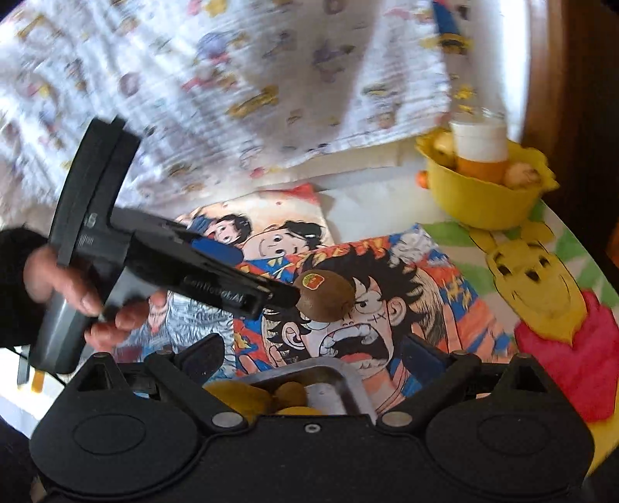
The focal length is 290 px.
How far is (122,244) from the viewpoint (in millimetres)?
131

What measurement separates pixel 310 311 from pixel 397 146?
0.34 metres

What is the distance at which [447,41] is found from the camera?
0.31 m

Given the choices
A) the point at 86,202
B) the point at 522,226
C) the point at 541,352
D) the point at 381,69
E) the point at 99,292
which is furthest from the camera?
the point at 522,226

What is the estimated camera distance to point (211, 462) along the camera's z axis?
0.04m

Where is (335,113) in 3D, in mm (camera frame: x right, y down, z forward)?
(34, -228, 386)

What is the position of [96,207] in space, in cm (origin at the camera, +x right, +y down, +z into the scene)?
(-11.2, -3.1, 11.7)

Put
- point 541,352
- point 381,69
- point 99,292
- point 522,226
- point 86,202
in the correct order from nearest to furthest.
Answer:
point 86,202 → point 99,292 → point 541,352 → point 381,69 → point 522,226

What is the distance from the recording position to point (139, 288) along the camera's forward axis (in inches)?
6.69

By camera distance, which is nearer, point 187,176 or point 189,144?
point 189,144

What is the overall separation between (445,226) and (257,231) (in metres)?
0.28

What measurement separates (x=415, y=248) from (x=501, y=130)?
20.1cm

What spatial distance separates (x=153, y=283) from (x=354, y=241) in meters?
0.29

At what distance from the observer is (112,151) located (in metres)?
0.11

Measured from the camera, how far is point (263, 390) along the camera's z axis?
8.96 inches

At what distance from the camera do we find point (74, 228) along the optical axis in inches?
4.39

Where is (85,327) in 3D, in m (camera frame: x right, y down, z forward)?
(-0.158, 0.042, 0.152)

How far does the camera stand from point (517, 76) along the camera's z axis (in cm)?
32.3

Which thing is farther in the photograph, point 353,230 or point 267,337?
point 353,230

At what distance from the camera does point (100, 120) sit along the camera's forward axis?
10.3cm

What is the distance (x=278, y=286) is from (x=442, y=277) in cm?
19.9

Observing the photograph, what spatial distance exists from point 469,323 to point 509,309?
0.06 metres
